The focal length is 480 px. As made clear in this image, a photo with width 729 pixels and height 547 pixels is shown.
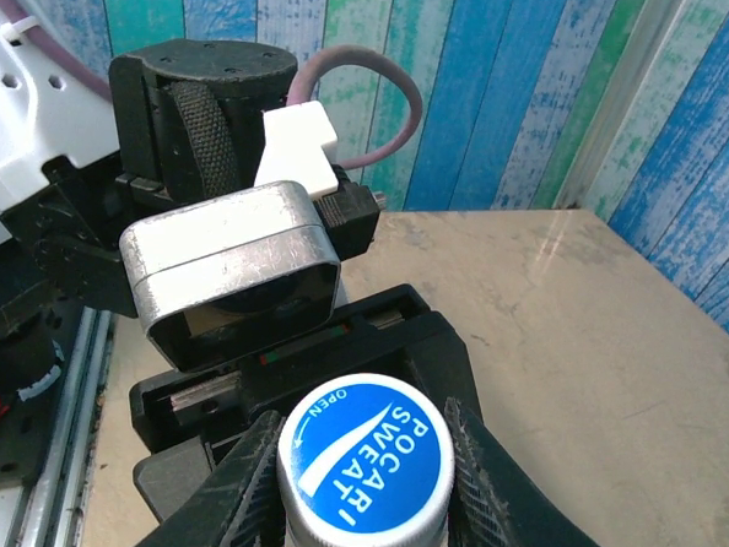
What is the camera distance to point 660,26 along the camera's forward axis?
67.5cm

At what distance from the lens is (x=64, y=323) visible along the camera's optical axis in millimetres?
447

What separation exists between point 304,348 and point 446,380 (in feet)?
0.148

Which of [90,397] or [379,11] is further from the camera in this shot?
[379,11]

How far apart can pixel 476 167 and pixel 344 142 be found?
0.231 metres

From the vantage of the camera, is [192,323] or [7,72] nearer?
[192,323]

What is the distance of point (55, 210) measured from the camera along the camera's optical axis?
0.203 meters

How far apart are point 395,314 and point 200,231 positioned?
0.089m

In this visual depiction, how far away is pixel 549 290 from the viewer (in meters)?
0.618

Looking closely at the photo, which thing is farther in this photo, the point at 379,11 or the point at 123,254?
the point at 379,11

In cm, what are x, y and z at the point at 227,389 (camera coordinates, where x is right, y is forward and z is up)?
(-4.3, 15.0, -3.6)

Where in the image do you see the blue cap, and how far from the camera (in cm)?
(363, 466), 7.6 cm

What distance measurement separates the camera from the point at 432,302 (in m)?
0.564

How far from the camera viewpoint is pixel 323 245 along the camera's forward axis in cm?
10.0

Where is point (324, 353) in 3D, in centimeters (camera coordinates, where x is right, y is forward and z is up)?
(-1.3, 15.2, -2.5)

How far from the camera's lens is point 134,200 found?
20.0 centimetres

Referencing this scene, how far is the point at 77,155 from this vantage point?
21.0 centimetres

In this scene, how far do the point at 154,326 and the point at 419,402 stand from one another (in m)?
0.051
